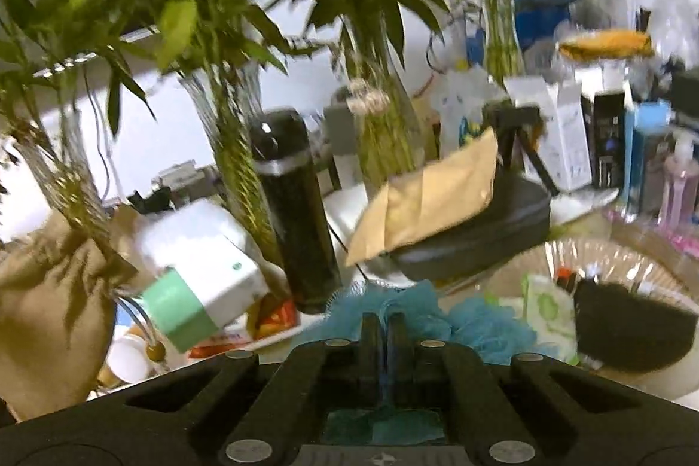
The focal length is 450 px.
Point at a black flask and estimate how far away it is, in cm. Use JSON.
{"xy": [276, 133], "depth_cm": 43.5}
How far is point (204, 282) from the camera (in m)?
0.471
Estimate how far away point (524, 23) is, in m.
1.058
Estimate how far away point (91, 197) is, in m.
0.541
